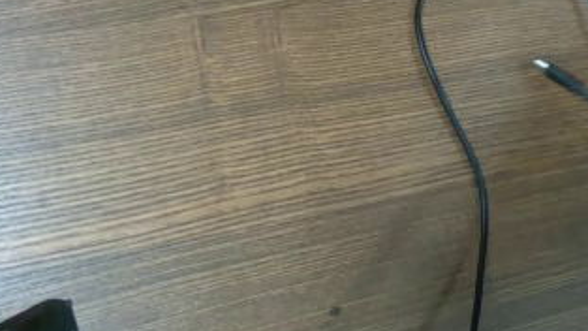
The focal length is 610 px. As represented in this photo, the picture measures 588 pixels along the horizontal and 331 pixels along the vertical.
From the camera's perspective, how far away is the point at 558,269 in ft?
1.033

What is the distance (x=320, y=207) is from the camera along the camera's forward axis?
300mm

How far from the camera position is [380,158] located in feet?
0.999

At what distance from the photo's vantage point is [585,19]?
1.059ft

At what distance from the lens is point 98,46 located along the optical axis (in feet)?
0.951

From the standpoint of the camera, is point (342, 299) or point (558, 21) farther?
point (558, 21)

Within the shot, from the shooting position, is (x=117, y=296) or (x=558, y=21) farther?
(x=558, y=21)

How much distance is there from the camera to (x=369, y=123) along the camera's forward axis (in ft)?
0.999

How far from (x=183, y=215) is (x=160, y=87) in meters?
0.060

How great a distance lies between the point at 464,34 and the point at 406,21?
0.033 m

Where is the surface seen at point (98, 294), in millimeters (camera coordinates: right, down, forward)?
(-84, 56, 286)

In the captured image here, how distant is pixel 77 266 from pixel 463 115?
196 mm

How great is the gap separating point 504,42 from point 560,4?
0.043 meters

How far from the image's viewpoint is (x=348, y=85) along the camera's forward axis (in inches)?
11.96

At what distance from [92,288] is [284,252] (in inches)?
3.34

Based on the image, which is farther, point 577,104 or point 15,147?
point 577,104

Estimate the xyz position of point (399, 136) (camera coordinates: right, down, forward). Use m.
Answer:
(0.054, -0.015, 0.306)

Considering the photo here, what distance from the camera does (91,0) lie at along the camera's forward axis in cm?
29.0

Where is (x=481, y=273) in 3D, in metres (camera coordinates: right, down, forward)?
(0.097, 0.056, 0.309)

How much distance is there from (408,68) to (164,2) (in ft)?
0.406

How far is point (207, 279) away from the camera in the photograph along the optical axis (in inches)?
11.50
